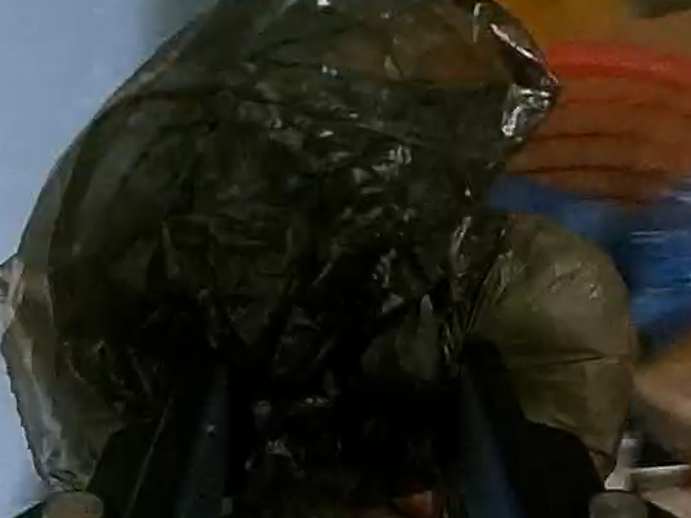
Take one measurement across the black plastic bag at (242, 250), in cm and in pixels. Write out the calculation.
Real size ≈ 6.9 cm
Endpoints: (44, 191), (470, 318)
Size in pixels = sqrt((470 - 44)^2 + (318 - 191)^2) = 445 px
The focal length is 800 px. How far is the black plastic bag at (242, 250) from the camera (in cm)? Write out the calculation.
Depth = focal length * real size / size in pixels = 800 * 6.9 / 445 = 12.4 cm
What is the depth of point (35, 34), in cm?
33.7
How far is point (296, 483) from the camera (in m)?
0.111
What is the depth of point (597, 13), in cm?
82.2
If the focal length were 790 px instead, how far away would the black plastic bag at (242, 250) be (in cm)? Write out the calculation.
Depth = focal length * real size / size in pixels = 790 * 6.9 / 445 = 12.2 cm
